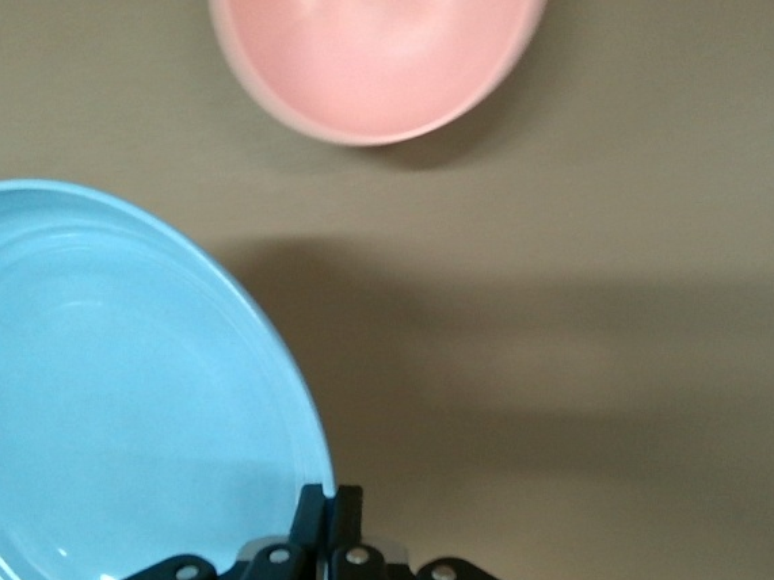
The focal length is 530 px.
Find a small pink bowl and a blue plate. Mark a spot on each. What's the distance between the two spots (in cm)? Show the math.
Small pink bowl: pixel (380, 69), depth ≈ 25.7 cm
Blue plate: pixel (110, 408), depth ≈ 19.8 cm
Gap in the image plane ≈ 18.9 cm
Depth gap = 25.7 − 19.8 = 5.9 cm
Straight-line distance = √(gap in the image plane² + depth gap²) = √(18.9² + 5.9²) = 19.8 cm
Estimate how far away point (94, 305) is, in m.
0.187
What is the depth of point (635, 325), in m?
0.273
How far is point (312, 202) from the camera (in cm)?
28.8
